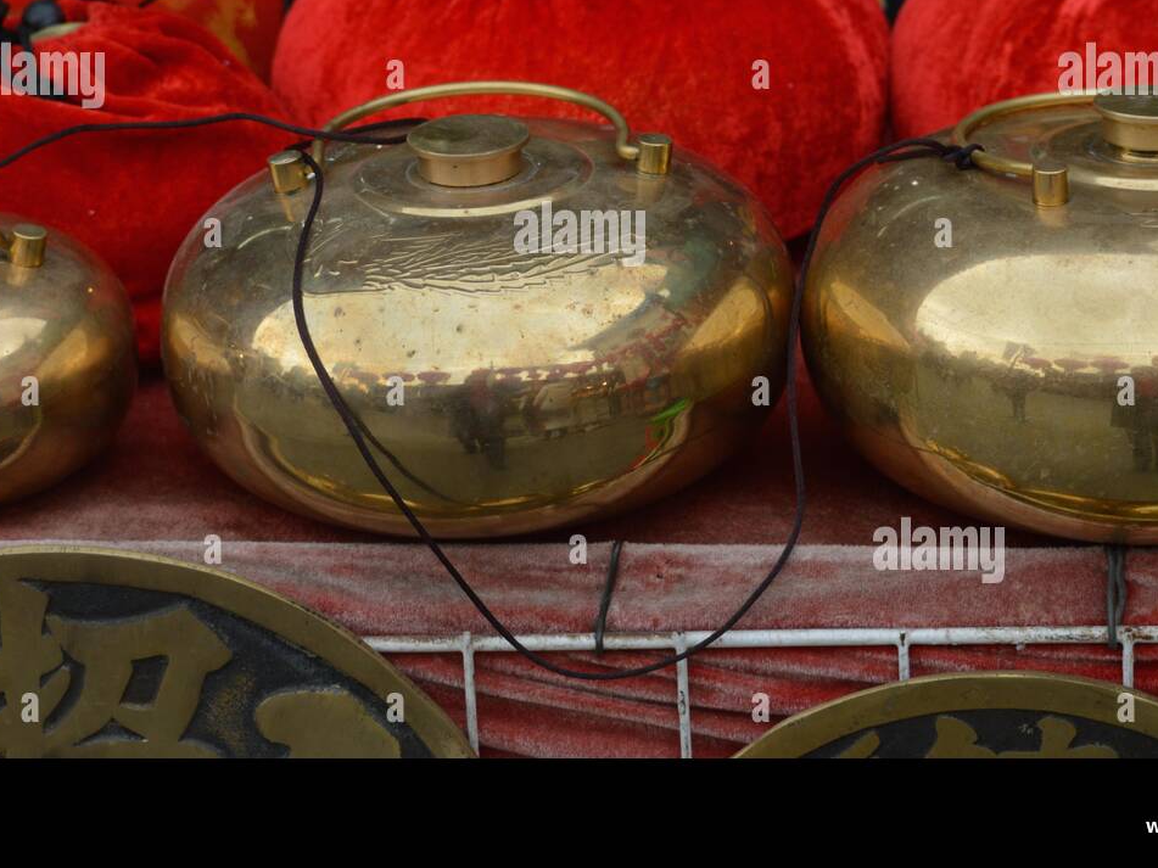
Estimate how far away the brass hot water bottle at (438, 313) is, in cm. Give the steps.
Edges: (161, 309), (790, 309)
Real size ~ 21.5 cm
Size in the image = 790 - 161 = 629 px
Focal length ~ 4130 px
Depth = focal length * real size / size in the image = 4130 * 21.5 / 629 = 141.2 cm
